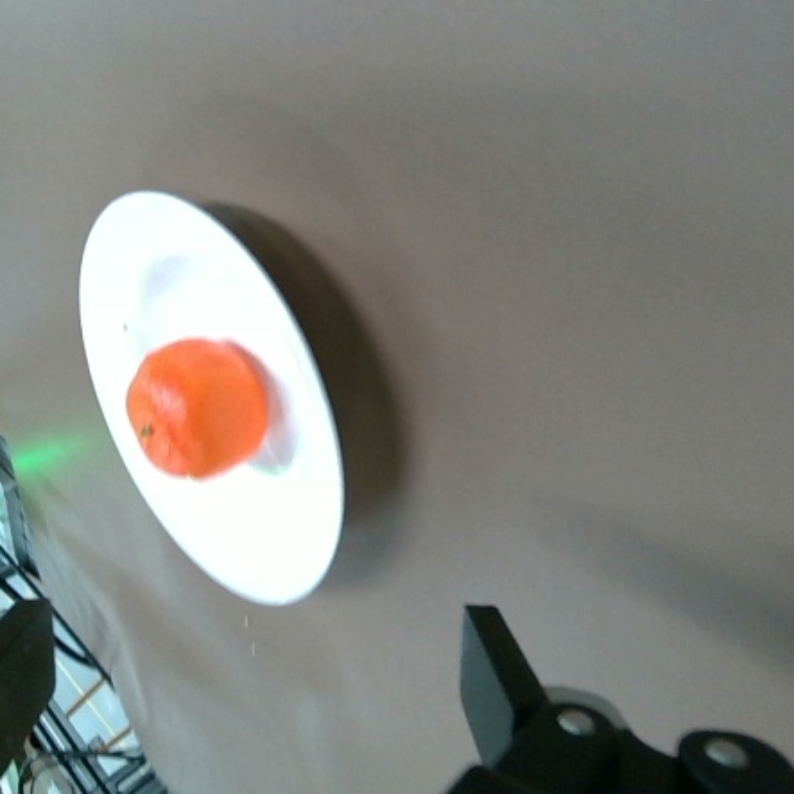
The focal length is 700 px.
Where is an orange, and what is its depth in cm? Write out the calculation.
Location: (194, 398)
Endpoints: (173, 343), (224, 471)
Span in pixels = sqrt((224 - 173)^2 + (471 - 343)^2) = 138 px
Real span ≈ 6.7 cm
Distance from the camera = focal length * real span / span in pixels = 700 * 6.7 / 138 = 34.0 cm
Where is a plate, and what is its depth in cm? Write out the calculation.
Location: (167, 275)
Endpoints: (121, 197), (304, 594)
Span in pixels = sqrt((304 - 121)^2 + (594 - 197)^2) = 437 px
Real span ≈ 20.4 cm
Distance from the camera = focal length * real span / span in pixels = 700 * 20.4 / 437 = 32.7 cm
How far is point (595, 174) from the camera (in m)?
0.200
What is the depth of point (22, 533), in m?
0.839
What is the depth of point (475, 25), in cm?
21.2
